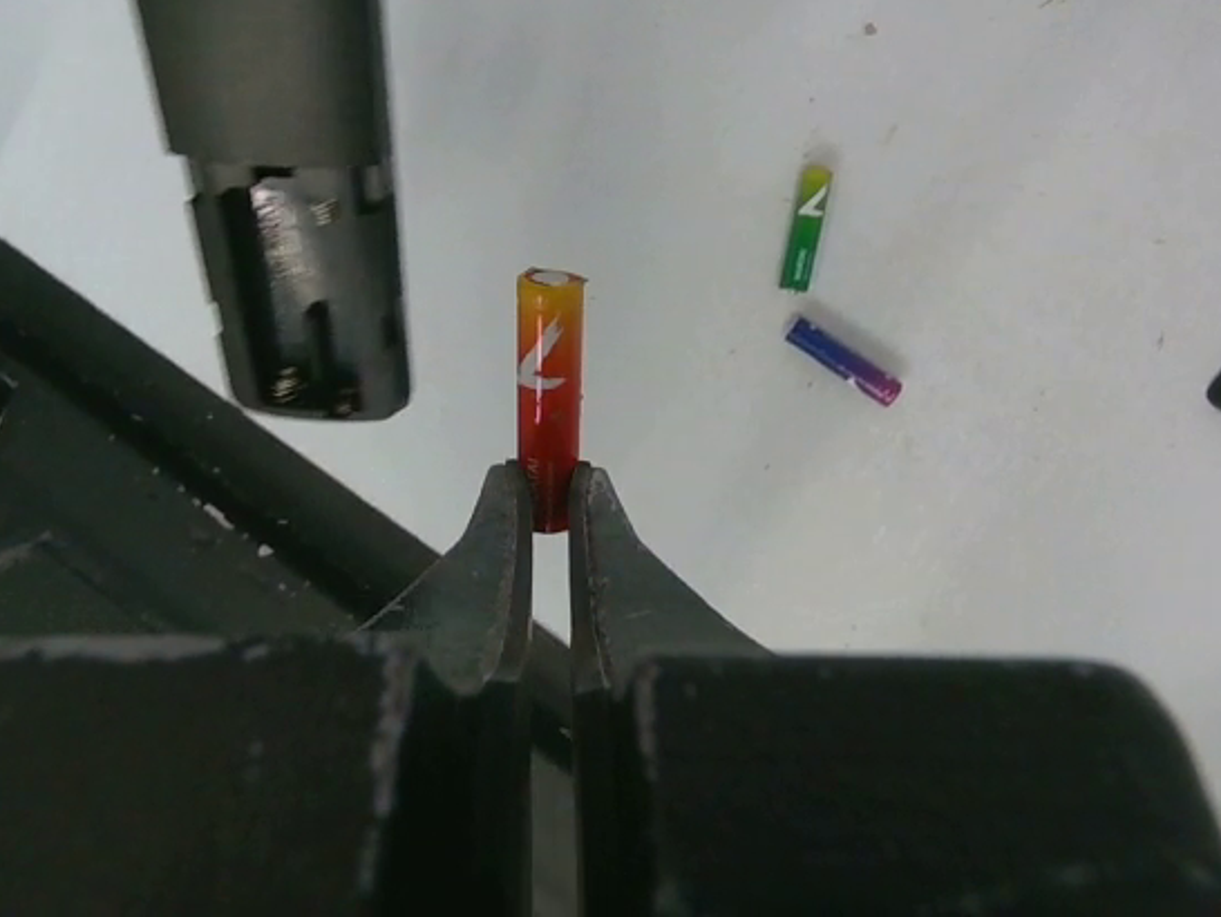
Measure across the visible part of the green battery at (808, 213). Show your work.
Physical size ≈ 4.3 cm
Edges: (794, 288), (818, 166)
Size in the image = sqrt((818 - 794)^2 + (288 - 166)^2) = 124 px
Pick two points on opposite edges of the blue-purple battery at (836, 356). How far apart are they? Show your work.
Physical size ≈ 4.2 cm
Edges: (792, 327), (895, 395)
Size in the image = sqrt((895 - 792)^2 + (395 - 327)^2) = 123 px
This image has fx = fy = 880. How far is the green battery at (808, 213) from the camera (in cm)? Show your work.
Depth = focal length * physical size / size in the image = 880 * 4.3 / 124 = 30.5 cm
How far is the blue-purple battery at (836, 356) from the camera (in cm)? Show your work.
Depth = focal length * physical size / size in the image = 880 * 4.2 / 123 = 30.0 cm
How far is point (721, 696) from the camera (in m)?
0.033
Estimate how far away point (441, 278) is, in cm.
33.7
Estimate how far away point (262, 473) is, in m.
0.365
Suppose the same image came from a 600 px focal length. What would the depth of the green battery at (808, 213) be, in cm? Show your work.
Depth = focal length * physical size / size in the image = 600 * 4.3 / 124 = 20.8 cm
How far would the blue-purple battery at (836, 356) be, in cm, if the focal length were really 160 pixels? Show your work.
Depth = focal length * physical size / size in the image = 160 * 4.2 / 123 = 5.5 cm
